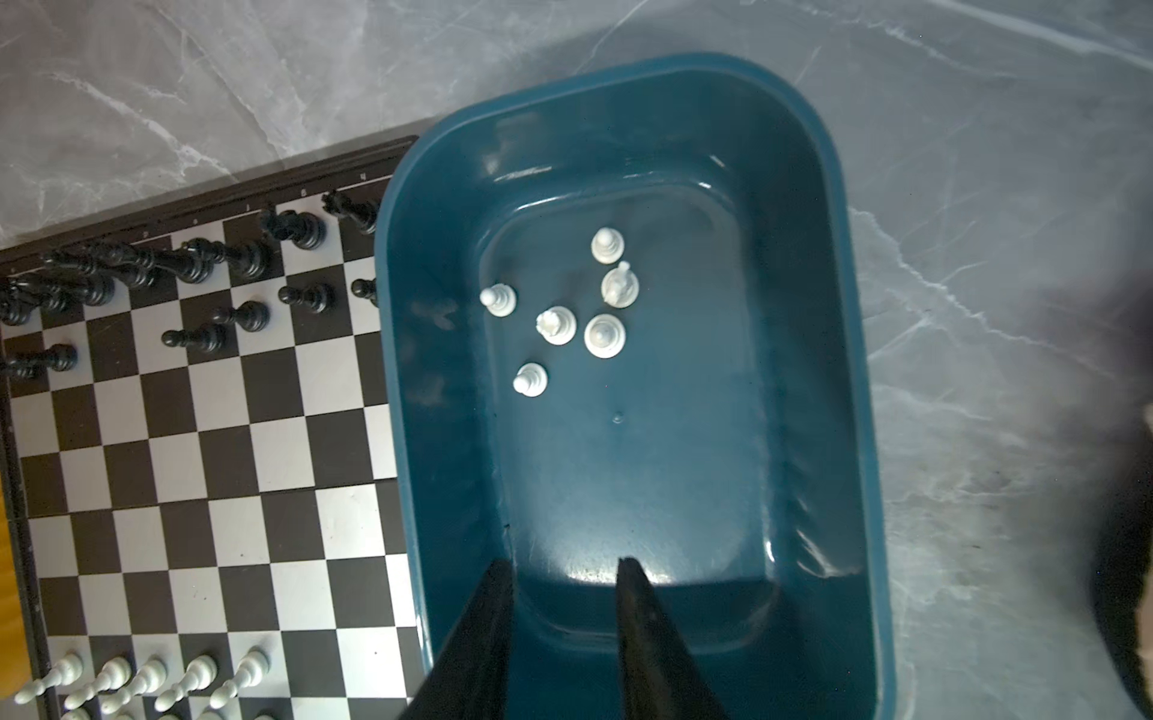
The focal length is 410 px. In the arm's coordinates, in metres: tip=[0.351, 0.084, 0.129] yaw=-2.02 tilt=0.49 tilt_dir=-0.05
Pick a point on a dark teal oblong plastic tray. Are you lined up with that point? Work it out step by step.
Dark teal oblong plastic tray: at (690, 453)
Spot straight below the gripper: (604, 451)
Gap right in the picture ≈ 0.042 m
Gap up in the picture ≈ 0.000 m
Picture right, in the arm's axes = (cos(yaw), sin(yaw)) = (cos(-2.02), sin(-2.02)) = (-0.434, -0.901)
Picture up, in the arm's axes = (-sin(yaw), cos(yaw)) = (0.901, -0.434)
Move = gap right * picture right + gap up * picture up = 0.042 * (-0.434, -0.901) + 0.000 * (0.901, -0.434) = (-0.018, -0.038) m
New position = tip + move = (0.351, 0.084) + (-0.018, -0.038) = (0.333, 0.046) m
Distance to move = sqrt((-0.018)^2 + (-0.038)^2) = 0.042 m
Lined up (within 0.02 m)? 0.042 >= 0.02, so no
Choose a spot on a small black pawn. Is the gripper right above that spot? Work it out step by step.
Small black pawn: at (314, 298)
Spot straight below the gripper: (604, 451)
Gap right in the picture ≈ -0.143 m
Gap up in the picture ≈ 0.072 m
Picture right, in the arm's axes = (cos(yaw), sin(yaw)) = (cos(-2.02), sin(-2.02)) = (-0.434, -0.901)
Picture up, in the arm's axes = (-sin(yaw), cos(yaw)) = (0.901, -0.434)
Move = gap right * picture right + gap up * picture up = -0.143 * (-0.434, -0.901) + 0.072 * (0.901, -0.434) = (0.127, 0.098) m
New position = tip + move = (0.351, 0.084) + (0.127, 0.098) = (0.478, 0.182) m
Distance to move = sqrt(0.127^2 + 0.098^2) = 0.160 m
Lined up (within 0.02 m)? 0.160 >= 0.02, so no
